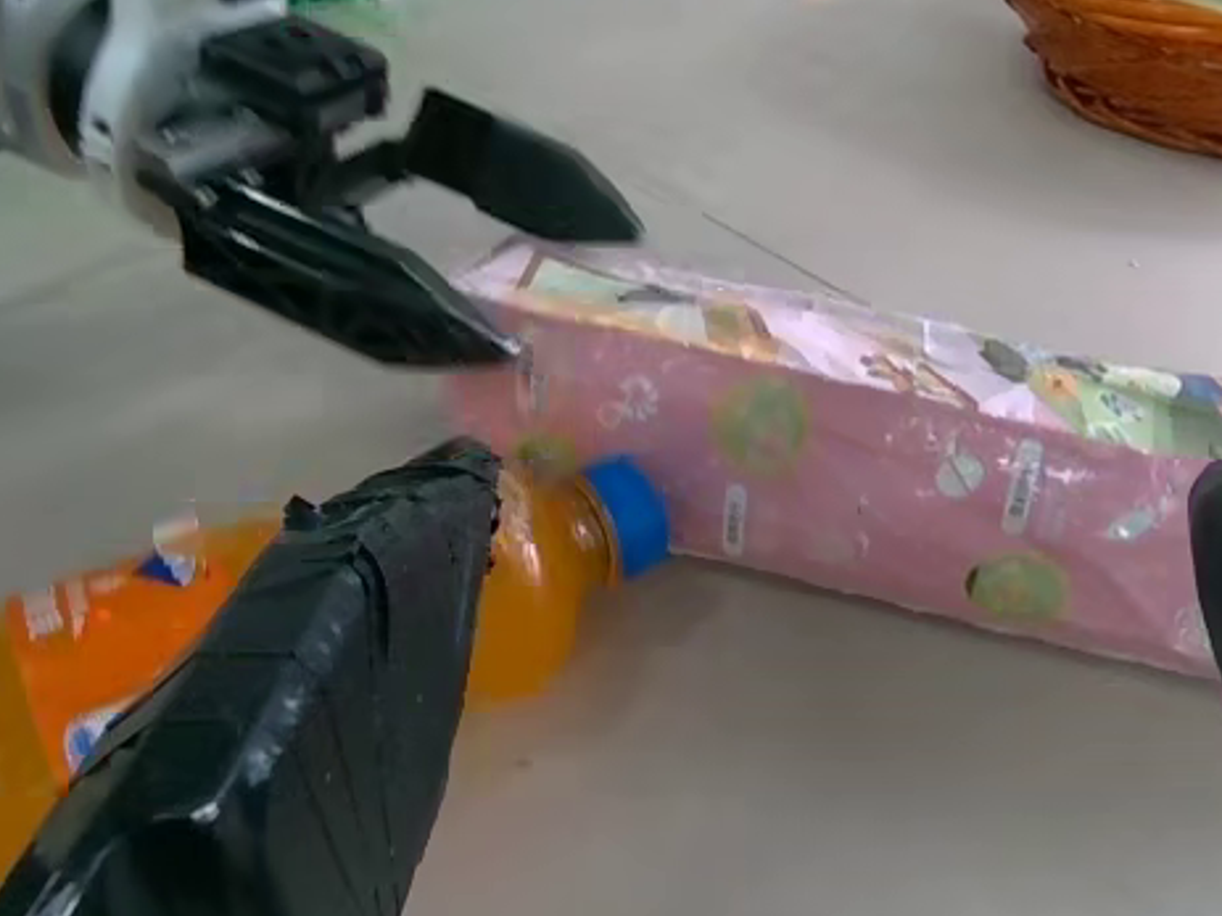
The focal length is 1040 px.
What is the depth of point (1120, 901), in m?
0.200
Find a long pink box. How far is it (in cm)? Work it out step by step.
Location: (969, 476)
Edge pixels: (988, 627), (1039, 350)
Apparent size = √((1039 - 988)² + (627 - 350)²) = 282 px
Actual size ≈ 6.6 cm
Depth = focal length · actual size / apparent size = 1040 · 6.6 / 282 = 24.3 cm
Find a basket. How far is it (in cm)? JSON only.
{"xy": [1170, 72], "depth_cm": 44.5}
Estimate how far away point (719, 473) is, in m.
0.248
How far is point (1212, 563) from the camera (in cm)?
9.5
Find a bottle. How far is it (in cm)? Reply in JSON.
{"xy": [14, 687], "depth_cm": 18.1}
